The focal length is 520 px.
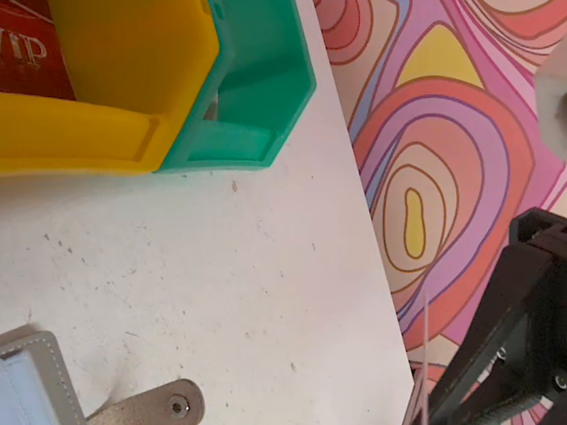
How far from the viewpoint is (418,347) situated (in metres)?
0.756

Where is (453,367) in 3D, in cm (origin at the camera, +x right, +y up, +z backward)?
(5.6, -4.8, -16.0)

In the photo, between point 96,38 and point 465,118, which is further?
point 465,118

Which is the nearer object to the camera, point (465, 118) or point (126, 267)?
point (126, 267)

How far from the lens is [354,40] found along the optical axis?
727 millimetres

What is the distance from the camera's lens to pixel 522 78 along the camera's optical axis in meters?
0.641

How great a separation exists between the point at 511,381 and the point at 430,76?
1.859 feet

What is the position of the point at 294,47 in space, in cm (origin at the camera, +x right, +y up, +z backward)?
(1.2, 10.0, -36.7)

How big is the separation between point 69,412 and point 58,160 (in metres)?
0.093

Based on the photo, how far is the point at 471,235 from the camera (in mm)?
698

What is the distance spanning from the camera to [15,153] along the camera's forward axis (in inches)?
8.14

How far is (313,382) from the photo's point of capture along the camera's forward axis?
0.438 m

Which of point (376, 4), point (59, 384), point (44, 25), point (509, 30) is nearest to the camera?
point (59, 384)

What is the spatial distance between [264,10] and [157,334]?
8.14 inches

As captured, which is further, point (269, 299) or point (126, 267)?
point (269, 299)

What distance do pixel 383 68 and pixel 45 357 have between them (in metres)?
0.586

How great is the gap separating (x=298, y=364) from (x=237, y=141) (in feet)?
0.580

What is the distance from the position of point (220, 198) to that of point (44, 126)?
177mm

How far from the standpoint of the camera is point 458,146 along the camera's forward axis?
688mm

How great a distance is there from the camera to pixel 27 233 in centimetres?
24.7

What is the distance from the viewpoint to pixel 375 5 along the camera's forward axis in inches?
27.86

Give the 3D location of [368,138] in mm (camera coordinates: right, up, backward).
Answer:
(124, 96, -739)

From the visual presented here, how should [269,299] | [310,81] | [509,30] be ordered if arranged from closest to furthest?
1. [310,81]
2. [269,299]
3. [509,30]
